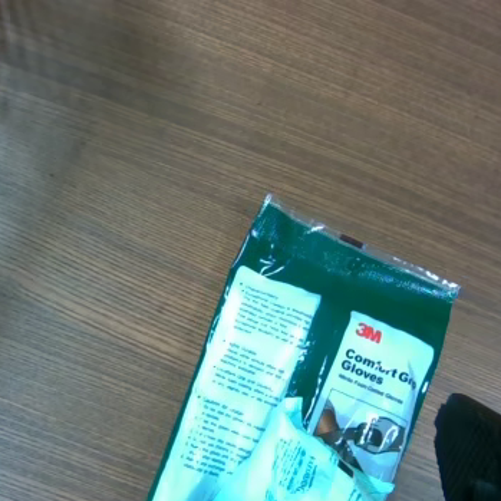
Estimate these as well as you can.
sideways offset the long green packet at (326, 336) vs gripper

0.076m right

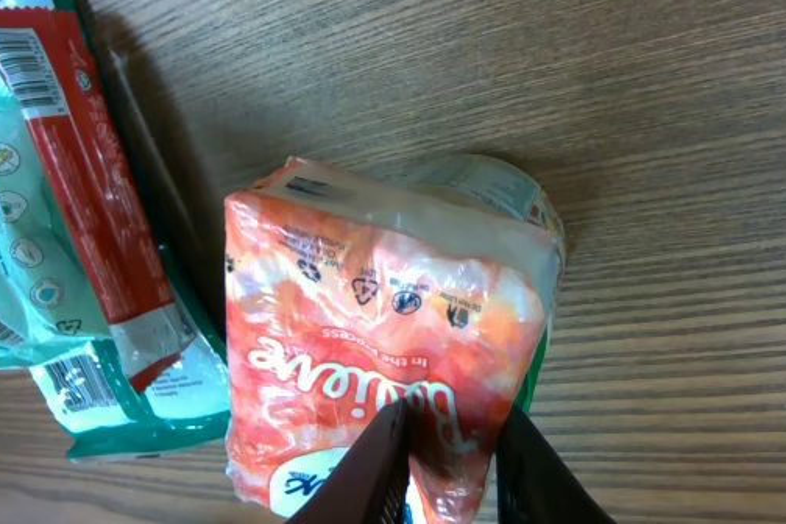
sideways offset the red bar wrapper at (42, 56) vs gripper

0.151m left

